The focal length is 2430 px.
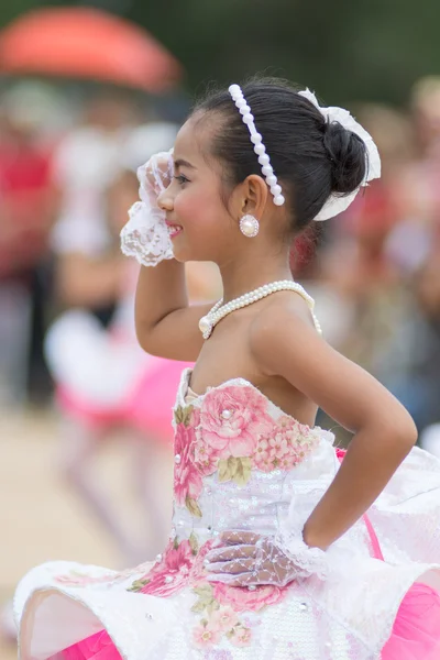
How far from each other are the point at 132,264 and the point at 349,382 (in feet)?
21.9

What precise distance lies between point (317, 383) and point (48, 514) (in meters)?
8.69

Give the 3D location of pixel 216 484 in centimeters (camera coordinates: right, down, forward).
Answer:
(-1, 31, 492)

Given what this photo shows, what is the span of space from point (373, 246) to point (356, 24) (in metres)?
17.7

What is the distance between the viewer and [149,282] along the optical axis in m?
5.89

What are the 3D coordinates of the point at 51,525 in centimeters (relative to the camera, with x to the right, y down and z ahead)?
(-87, 101, 1255)

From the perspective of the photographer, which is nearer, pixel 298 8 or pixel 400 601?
pixel 400 601

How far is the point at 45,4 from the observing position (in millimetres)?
33750

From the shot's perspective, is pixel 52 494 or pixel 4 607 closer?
pixel 4 607

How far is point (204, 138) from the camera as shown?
505 cm

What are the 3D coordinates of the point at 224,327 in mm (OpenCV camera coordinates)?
(10, -6, 5102)

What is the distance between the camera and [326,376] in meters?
4.50

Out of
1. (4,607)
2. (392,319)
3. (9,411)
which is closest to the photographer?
(4,607)

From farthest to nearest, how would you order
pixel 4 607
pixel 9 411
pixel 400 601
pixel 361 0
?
1. pixel 361 0
2. pixel 9 411
3. pixel 4 607
4. pixel 400 601

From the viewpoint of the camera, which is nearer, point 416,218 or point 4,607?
point 4,607

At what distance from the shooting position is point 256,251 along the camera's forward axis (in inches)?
200

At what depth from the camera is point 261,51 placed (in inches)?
1334

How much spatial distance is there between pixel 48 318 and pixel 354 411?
52.1 feet

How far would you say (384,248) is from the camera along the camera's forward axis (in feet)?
52.0

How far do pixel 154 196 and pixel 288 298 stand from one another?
3.42ft

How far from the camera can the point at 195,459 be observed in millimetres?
4980

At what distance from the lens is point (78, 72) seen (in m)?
23.7

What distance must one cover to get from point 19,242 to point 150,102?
5409mm
